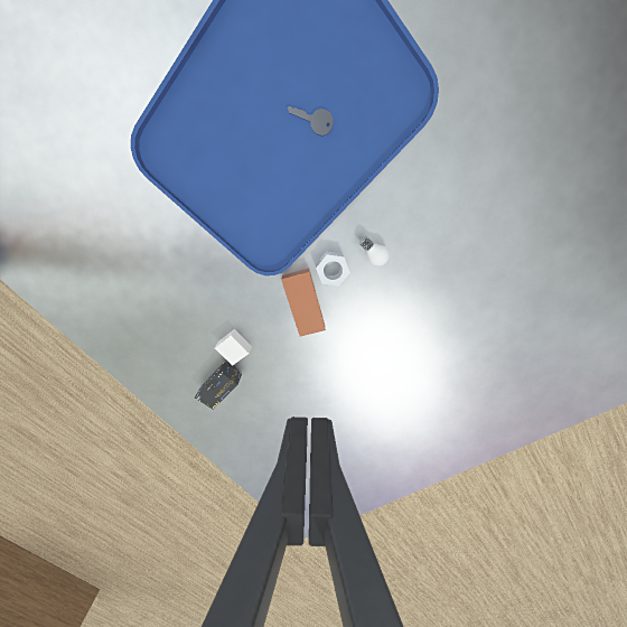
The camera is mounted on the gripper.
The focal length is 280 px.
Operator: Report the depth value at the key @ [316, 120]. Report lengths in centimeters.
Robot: 31.1 cm, roughly.
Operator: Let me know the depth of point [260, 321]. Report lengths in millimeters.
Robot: I'd estimate 414 mm.
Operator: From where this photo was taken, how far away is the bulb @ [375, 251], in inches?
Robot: Roughly 13.9 in from the viewpoint.
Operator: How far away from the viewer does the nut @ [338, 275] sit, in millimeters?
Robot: Roughly 375 mm from the viewpoint.
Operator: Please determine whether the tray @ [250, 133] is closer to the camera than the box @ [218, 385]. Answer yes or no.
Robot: yes
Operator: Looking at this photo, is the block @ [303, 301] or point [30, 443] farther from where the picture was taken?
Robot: I'd go with point [30, 443].
